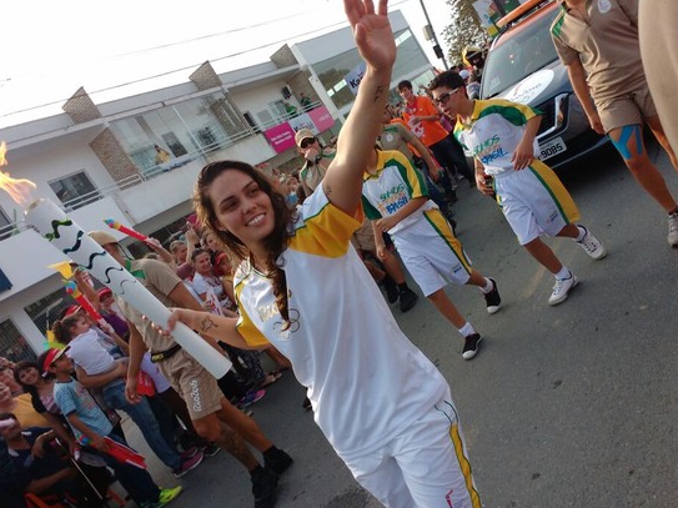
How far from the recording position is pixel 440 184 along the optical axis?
9680 millimetres

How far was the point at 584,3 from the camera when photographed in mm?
3871

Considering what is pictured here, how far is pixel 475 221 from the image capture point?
305 inches

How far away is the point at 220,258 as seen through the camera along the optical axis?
23.1 feet

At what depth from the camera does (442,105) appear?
172 inches

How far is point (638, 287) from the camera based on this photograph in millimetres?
3907

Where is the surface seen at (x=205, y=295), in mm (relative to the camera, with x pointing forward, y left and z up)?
(6329, 1645, -507)

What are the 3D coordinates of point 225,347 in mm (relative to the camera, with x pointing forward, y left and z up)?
(6777, 1498, -1234)

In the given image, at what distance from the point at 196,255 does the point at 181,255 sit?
1647 millimetres

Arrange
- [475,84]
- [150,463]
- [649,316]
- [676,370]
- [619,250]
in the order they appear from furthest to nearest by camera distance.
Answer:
1. [475,84]
2. [150,463]
3. [619,250]
4. [649,316]
5. [676,370]

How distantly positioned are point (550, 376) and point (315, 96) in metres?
31.8

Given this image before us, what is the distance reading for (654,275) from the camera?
3.93 metres

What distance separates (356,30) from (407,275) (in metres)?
6.18

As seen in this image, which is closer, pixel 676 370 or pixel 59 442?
pixel 676 370

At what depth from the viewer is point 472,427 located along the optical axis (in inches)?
139

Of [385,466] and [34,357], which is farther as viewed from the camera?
[34,357]

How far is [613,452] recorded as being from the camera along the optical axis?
105 inches

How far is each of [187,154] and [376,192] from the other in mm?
22764

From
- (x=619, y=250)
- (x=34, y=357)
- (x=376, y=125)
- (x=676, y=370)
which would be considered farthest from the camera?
(x=34, y=357)

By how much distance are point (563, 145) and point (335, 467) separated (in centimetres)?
446

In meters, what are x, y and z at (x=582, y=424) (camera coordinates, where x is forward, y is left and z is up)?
(2.95, -1.37, -0.96)

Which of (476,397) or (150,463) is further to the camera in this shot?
(150,463)

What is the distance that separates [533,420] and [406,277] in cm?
435
